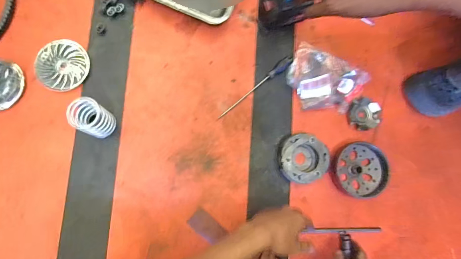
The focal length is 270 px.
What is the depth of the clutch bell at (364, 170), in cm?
63.9
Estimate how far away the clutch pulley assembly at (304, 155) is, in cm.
62.7
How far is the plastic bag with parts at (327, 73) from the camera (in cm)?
65.2
